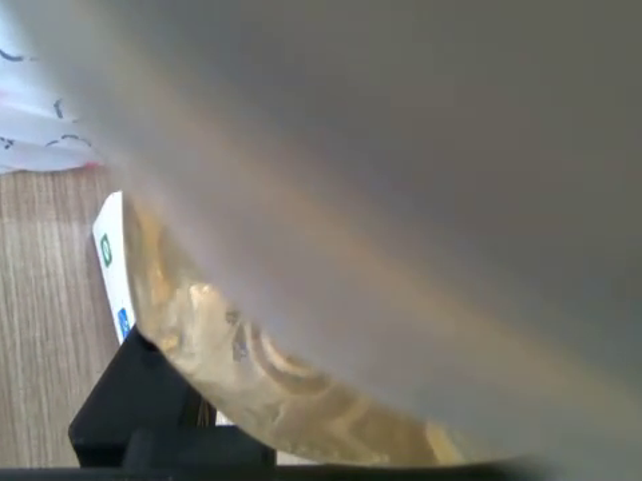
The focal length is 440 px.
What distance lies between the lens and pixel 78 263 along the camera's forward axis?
0.825ft

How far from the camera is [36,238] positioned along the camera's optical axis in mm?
247

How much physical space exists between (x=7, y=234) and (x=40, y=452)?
0.120 meters

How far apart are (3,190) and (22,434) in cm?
13.8

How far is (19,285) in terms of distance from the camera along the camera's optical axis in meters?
0.233

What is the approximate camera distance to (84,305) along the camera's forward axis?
9.63 inches

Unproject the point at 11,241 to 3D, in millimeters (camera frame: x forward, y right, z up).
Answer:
(239, -176, 0)

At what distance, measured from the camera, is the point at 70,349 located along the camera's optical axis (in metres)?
0.232

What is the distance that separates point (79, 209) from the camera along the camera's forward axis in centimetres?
26.5

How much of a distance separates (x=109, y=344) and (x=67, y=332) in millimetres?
23

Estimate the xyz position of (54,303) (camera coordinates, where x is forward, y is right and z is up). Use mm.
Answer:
(237, -149, -36)

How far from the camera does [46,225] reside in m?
0.252

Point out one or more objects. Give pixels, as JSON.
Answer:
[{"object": "bottle", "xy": [413, 201]}, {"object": "scanner", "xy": [118, 279]}]

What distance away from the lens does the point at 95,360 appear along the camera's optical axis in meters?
0.237
